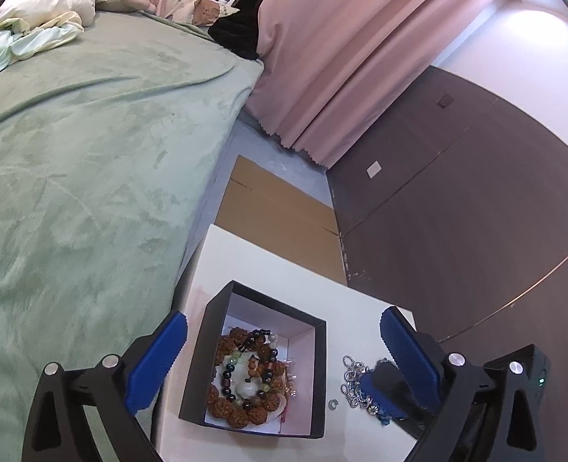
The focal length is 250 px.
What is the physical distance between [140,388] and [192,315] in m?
0.16

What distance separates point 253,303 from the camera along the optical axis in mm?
207

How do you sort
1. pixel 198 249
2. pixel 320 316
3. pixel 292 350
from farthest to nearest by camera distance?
pixel 320 316 > pixel 198 249 > pixel 292 350

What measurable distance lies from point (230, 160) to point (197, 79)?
70.0cm

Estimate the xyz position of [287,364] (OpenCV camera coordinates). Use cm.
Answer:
(0.3, 13.0, 21.4)

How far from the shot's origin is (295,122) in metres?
1.48

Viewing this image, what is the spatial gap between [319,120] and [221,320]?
1.53 meters

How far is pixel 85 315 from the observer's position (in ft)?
0.48

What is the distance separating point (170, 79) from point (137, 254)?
0.47 meters

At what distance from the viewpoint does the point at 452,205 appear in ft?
2.67

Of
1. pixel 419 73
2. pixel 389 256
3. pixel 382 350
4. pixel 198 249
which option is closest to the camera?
pixel 198 249

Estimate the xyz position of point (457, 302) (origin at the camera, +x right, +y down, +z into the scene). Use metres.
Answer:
(0.586, 0.236, 0.647)

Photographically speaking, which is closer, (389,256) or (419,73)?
(389,256)

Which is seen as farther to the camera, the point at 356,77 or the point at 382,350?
the point at 356,77

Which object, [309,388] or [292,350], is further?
[292,350]

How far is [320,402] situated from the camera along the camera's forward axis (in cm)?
16.8

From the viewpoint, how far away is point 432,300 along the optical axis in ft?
2.42

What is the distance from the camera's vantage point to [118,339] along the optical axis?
0.15 m

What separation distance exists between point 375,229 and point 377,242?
73mm

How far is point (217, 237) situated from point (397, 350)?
243 mm

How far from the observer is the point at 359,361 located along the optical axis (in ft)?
0.98

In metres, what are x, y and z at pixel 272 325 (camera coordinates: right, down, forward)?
(-0.012, 0.095, 0.234)

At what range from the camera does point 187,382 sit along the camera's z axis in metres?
0.17
